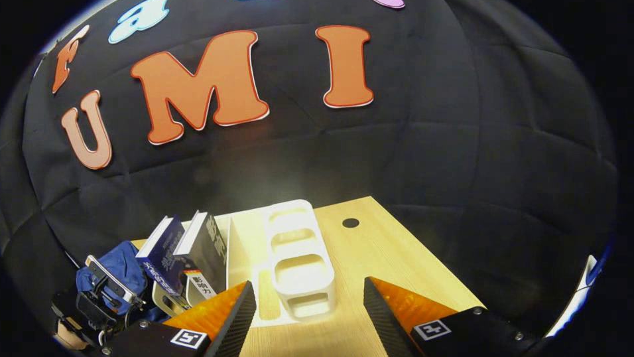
Say which is nearer to the lens: the surface at (316, 212) or the surface at (259, 295). Reply in plain English.
Between the surface at (316, 212) and the surface at (259, 295), the lens is nearest to the surface at (259, 295).
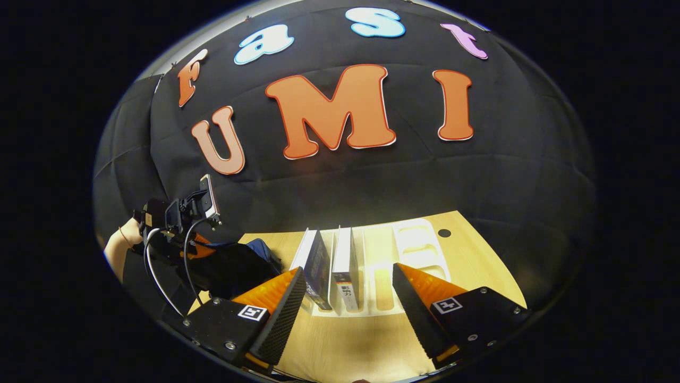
Say which is nearer to the lens: the surface at (428, 304) or the surface at (286, 136). Reply in plain English.
Between the surface at (428, 304) and the surface at (286, 136), the lens is nearest to the surface at (428, 304).
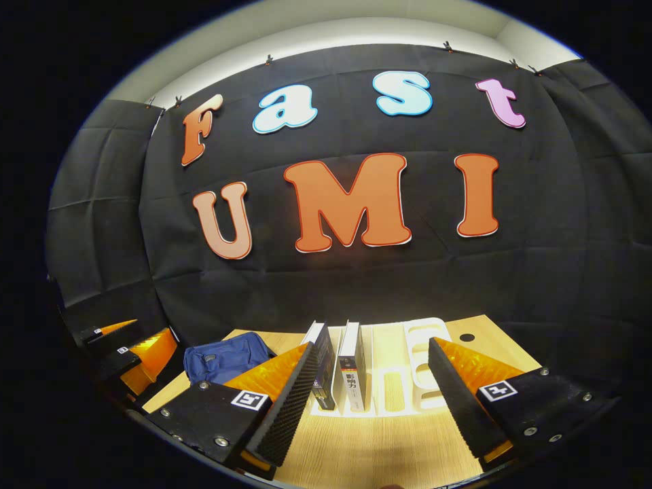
Say which is nearer to the lens: the surface at (288, 142) or the surface at (320, 343). Reply in plain English.
Between the surface at (288, 142) and the surface at (320, 343), the lens is nearest to the surface at (320, 343).
